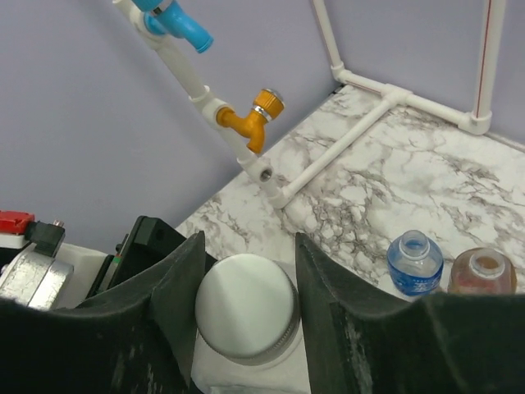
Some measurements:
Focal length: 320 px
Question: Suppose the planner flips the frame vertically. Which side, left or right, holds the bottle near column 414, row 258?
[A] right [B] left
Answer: [A] right

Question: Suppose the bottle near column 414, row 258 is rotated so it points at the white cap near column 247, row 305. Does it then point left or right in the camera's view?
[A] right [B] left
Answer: [B] left

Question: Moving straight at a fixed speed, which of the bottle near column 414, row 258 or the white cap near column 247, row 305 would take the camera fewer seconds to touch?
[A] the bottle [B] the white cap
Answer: [B] the white cap

